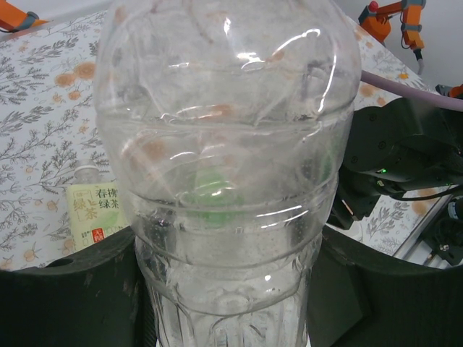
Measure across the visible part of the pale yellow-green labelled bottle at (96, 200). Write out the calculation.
Actual size: about 6.0 cm
Edge pixels: (69, 208), (117, 195)
Size in pixels = sqrt((117 - 69)^2 + (208 - 195)^2) = 50 px
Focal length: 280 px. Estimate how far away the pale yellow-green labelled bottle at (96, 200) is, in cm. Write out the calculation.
Distance = focal length * actual size / size in pixels = 280 * 6.0 / 50 = 33.6 cm
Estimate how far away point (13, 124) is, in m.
0.436
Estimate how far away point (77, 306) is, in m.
0.061
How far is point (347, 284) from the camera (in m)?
0.071
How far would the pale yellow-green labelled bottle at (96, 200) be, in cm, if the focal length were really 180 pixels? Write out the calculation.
Distance = focal length * actual size / size in pixels = 180 * 6.0 / 50 = 21.6 cm
